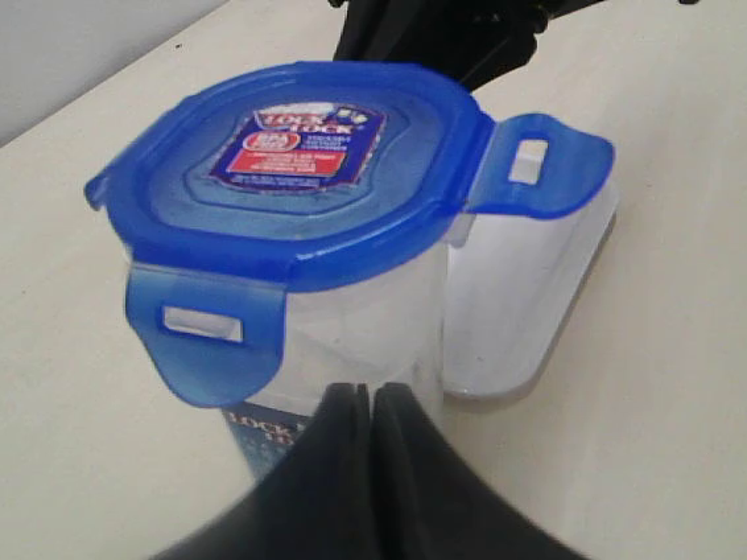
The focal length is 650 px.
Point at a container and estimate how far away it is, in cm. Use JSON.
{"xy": [288, 210], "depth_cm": 13.5}
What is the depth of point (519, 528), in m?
0.070
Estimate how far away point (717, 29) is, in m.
0.517
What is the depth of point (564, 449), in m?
0.276
